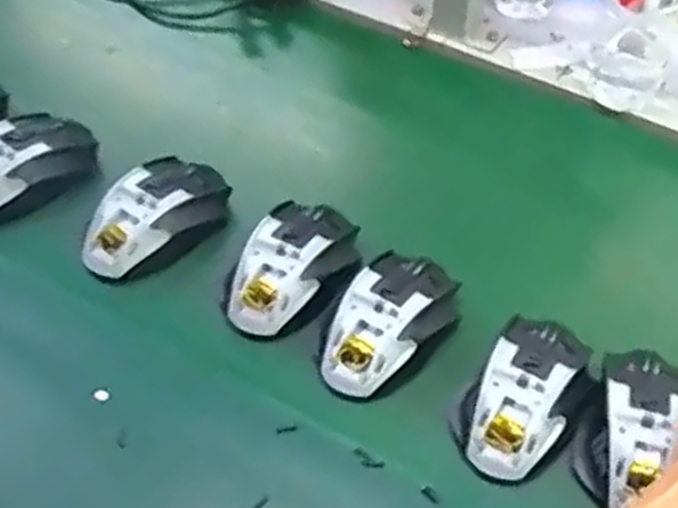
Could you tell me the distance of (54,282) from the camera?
676mm

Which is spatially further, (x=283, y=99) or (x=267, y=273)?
(x=283, y=99)

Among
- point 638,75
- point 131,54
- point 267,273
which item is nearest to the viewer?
point 267,273

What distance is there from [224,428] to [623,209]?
415mm

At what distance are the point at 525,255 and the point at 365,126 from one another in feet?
0.60

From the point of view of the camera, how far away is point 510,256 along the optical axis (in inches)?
31.71

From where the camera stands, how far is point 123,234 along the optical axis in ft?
2.22

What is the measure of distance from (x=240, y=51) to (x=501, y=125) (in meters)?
0.27

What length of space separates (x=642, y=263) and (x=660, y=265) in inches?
0.70

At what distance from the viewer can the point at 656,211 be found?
792 millimetres

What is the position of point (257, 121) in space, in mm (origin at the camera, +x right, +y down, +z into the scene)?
(-69, -117, 812)

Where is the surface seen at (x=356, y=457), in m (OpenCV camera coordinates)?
(0.013, 0.122, 0.569)

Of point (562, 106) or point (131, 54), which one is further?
point (131, 54)

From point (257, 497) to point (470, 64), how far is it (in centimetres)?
44.9

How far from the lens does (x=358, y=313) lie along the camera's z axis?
0.61 metres

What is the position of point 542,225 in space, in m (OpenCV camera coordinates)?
(0.183, -0.025, 0.806)

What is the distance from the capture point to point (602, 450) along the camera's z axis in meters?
0.55

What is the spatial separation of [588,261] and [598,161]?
9.2 centimetres

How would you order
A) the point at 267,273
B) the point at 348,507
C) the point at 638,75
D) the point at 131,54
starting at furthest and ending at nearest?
the point at 131,54 → the point at 638,75 → the point at 267,273 → the point at 348,507

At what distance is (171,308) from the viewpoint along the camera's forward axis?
65.5 centimetres

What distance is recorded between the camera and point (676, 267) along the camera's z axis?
2.664 feet

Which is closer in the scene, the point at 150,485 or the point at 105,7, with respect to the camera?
the point at 150,485

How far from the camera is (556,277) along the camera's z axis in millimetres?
811
